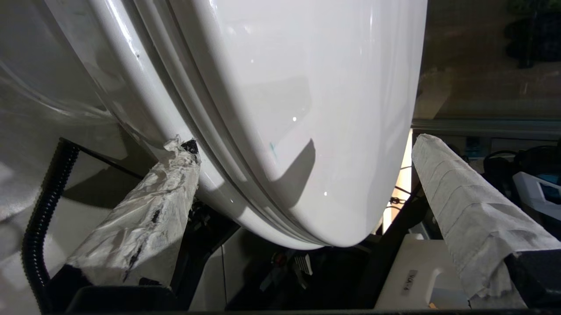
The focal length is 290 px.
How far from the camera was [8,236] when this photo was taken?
0.418 m

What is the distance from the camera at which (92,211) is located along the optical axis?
49.7 cm

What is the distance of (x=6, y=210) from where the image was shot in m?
0.419

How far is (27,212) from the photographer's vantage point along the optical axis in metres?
0.434

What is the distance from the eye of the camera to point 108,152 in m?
0.525

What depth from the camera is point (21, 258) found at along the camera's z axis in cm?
42.4

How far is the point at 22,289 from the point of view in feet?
1.362

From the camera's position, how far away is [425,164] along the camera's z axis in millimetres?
120

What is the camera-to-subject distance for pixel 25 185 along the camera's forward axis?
435mm
